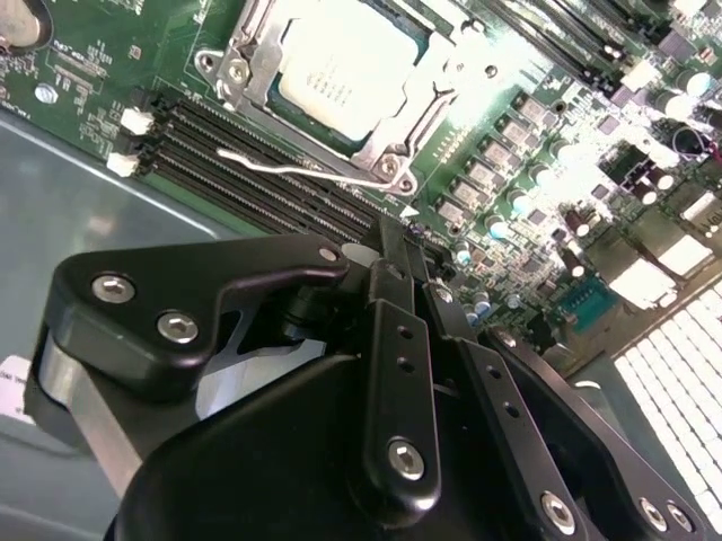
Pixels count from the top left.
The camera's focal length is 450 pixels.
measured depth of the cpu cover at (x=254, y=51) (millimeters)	164
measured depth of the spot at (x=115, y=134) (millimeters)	189
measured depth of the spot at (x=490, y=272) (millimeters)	220
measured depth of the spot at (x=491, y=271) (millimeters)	220
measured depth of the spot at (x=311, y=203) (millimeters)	202
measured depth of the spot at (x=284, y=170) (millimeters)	193
